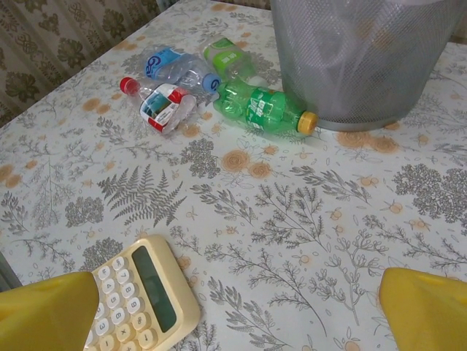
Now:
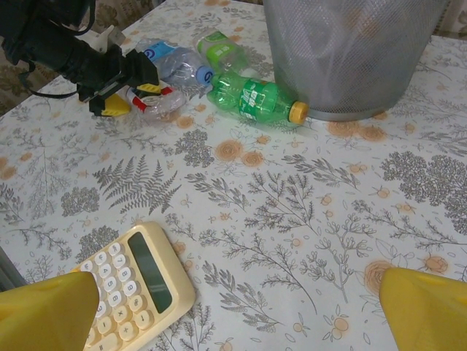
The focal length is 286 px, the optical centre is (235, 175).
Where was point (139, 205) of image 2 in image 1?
[144, 216]
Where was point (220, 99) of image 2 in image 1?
[227, 108]
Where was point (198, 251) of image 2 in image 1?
[203, 267]
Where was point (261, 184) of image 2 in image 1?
[269, 197]
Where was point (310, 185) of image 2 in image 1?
[319, 198]
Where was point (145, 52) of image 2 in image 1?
[151, 59]
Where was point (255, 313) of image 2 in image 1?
[262, 333]
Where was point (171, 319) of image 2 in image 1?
[175, 338]
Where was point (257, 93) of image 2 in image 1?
[264, 103]
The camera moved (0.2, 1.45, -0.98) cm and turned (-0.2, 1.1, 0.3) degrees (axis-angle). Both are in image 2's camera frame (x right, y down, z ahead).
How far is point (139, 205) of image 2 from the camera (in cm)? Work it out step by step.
Match in image 1: (144, 216)
Lens distortion: small
Corrected for the turn = (144, 216) rotated by (0.2, -1.1, -0.3) degrees = (138, 216)
Shift in y = 216 - 205 = 11 px
Pixels from centre = 216 - 175 = 41 px
Depth = (focal length · move down - pixels from centre · move ahead) / shift = (286 · 1.45 - 41 · (-0.98)) / 11 = (414.7 - (-40.18)) / 11 = 454.88 / 11 = 41.4 cm
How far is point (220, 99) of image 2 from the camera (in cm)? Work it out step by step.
Match in image 1: (227, 108)
Lens distortion: small
Corrected for the turn = (227, 108) rotated by (0.2, -1.1, -0.3) degrees = (221, 107)
Shift in y = 107 - 99 = 8 px, too small to triangulate
Depth by eye ≈ 45.2 cm
